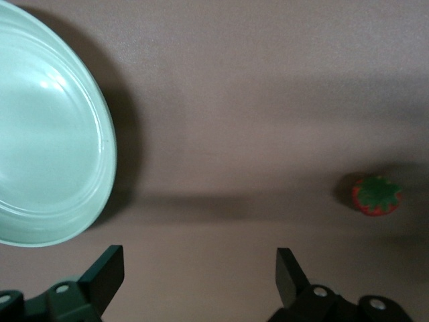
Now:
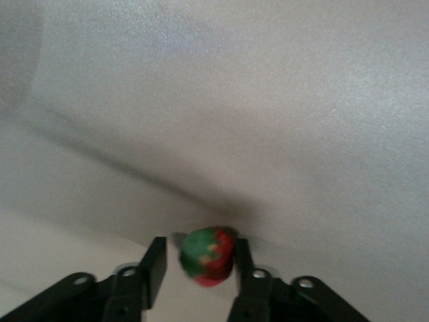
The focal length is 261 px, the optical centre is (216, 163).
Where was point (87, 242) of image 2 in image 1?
[249, 236]
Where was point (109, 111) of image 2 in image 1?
[240, 136]
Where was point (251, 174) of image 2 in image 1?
[354, 137]
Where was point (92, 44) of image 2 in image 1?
[216, 98]
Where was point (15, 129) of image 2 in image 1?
[178, 175]
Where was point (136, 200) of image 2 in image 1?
[276, 190]
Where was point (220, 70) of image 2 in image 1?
[308, 77]
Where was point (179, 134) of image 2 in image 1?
[293, 131]
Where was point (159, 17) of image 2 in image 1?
[256, 61]
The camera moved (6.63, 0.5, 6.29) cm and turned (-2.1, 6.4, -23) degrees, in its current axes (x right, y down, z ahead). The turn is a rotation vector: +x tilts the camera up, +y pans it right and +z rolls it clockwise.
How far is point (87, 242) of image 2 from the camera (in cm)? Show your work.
Match in image 1: (249, 236)
Lens distortion: small
Without the rotation = (249, 236) rotated by (2.1, -6.4, 23) degrees = (191, 227)
Disparity in x = 191 - 87 = 104 px
Pixels from centre = 191 - 216 = -25 px
Depth = (focal length · move right - pixels from centre · move ahead) / disparity = (261 · 6.63 - (-25) · 6.29) / 104 = (1730.43 - (-157.25)) / 104 = 1887.68 / 104 = 18.2 cm
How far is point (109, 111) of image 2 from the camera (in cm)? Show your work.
Match in image 1: (240, 136)
Lens distortion: small
Without the rotation = (240, 136) rotated by (2.1, -6.4, 23) degrees = (222, 132)
Disparity in x = 222 - 109 = 113 px
Pixels from centre = 222 - 216 = 6 px
Depth = (focal length · move right - pixels from centre · move ahead) / disparity = (261 · 6.63 - 6 · 6.29) / 113 = (1730.43 - 37.74) / 113 = 1692.69 / 113 = 15.0 cm
